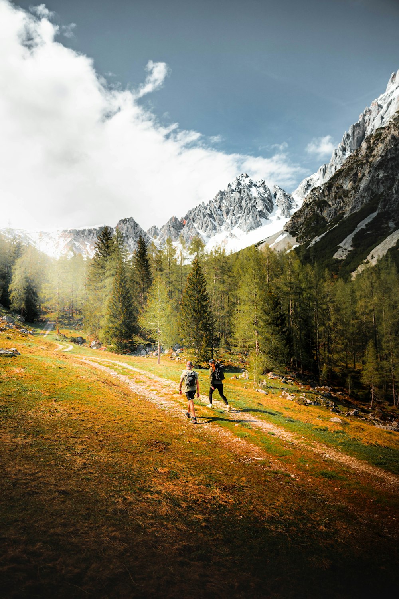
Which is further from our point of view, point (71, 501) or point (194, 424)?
point (194, 424)

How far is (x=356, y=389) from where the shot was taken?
4600 cm

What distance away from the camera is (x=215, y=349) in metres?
46.8

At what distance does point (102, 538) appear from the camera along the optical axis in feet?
14.0

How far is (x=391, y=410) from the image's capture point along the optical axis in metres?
40.0

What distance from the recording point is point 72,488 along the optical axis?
5.56 meters

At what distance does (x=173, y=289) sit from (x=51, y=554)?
55271 millimetres

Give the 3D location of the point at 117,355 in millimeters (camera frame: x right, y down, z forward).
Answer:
(-13287, 9064, 40656)

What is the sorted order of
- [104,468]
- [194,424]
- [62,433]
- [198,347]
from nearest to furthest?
[104,468]
[62,433]
[194,424]
[198,347]

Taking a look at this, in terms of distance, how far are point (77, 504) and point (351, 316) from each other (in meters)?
61.7

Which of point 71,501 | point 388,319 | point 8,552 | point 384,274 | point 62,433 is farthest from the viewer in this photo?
point 384,274

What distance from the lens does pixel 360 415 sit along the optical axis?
32.9m

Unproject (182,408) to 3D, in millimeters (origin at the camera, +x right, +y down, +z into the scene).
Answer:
(-969, 6239, 14273)

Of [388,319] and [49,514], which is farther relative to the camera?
[388,319]

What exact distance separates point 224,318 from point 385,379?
30.2m

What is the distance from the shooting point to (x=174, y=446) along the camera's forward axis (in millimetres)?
8945

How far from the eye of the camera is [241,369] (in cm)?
4147

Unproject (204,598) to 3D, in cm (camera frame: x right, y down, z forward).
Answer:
(7, 430, 360)

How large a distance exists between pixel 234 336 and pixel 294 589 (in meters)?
33.3

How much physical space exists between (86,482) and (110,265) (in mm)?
49160

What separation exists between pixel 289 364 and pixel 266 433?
137 ft

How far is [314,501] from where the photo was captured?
677cm
